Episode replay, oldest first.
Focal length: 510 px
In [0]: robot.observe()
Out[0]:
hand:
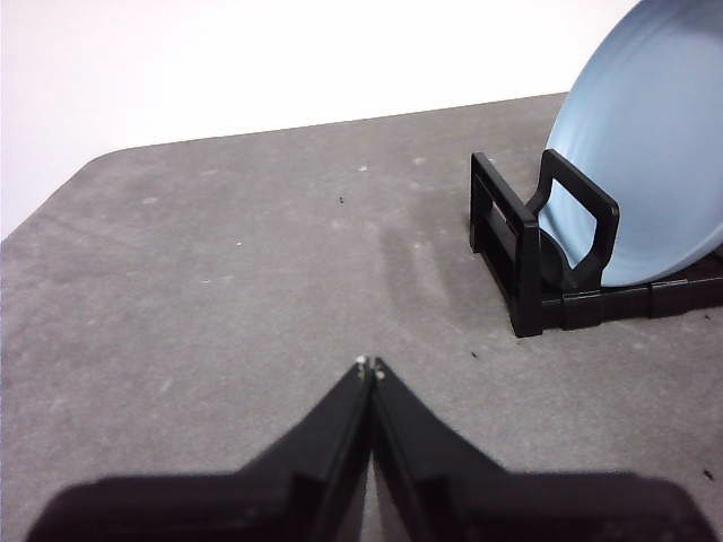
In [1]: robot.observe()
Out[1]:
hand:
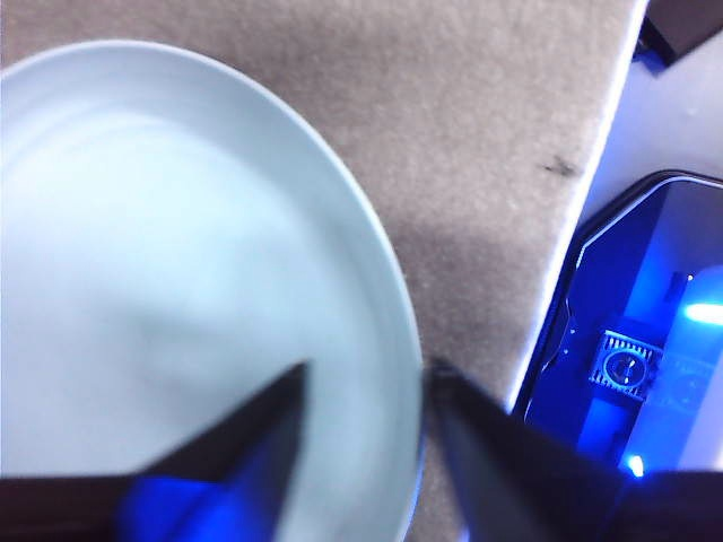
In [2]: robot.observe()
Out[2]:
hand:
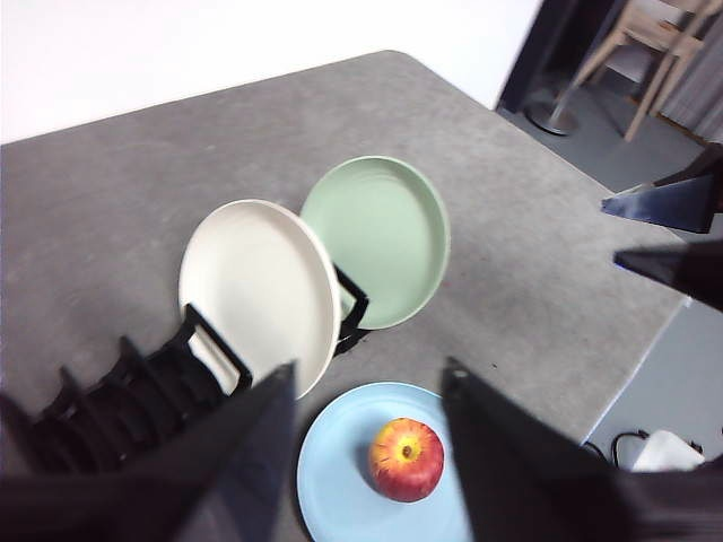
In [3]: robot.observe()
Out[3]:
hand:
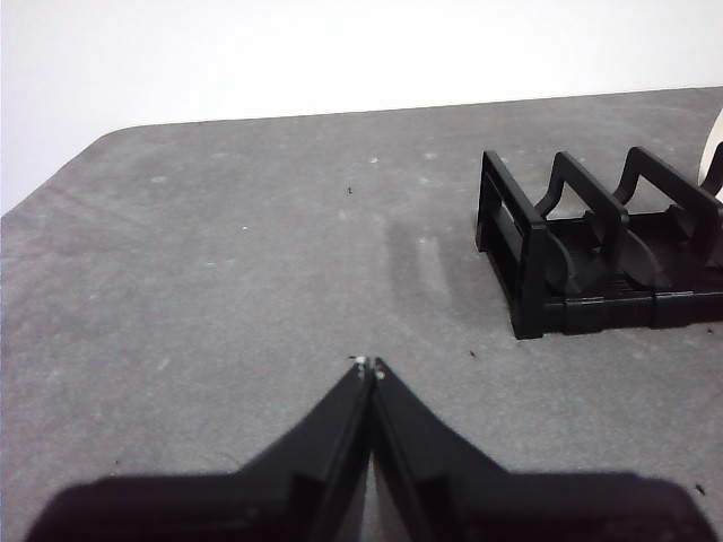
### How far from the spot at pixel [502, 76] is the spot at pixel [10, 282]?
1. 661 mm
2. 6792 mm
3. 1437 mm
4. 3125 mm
1

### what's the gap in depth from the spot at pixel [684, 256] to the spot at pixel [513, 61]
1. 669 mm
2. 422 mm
2

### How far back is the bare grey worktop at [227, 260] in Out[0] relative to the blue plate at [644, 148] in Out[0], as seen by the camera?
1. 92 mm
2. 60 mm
1

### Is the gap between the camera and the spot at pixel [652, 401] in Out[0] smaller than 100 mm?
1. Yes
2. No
2

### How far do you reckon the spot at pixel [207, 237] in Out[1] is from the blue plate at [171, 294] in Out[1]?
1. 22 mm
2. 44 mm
1

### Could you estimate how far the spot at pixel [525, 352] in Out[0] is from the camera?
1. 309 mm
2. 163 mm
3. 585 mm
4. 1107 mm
1

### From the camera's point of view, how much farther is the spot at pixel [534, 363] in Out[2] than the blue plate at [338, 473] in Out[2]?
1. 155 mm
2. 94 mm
1

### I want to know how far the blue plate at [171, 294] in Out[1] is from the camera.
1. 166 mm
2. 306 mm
1

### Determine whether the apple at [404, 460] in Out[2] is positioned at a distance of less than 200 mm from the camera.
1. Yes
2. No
2

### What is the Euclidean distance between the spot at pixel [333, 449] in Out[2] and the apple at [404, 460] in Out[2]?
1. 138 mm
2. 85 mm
2

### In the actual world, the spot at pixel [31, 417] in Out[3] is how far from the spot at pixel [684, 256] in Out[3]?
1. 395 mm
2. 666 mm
1

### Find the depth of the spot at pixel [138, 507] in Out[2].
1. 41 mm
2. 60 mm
2

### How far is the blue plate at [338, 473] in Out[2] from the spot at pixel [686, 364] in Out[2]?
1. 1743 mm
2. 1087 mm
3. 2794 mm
1

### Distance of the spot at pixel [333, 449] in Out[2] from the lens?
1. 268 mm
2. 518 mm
2

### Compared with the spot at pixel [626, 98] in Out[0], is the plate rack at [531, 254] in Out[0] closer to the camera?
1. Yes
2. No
1

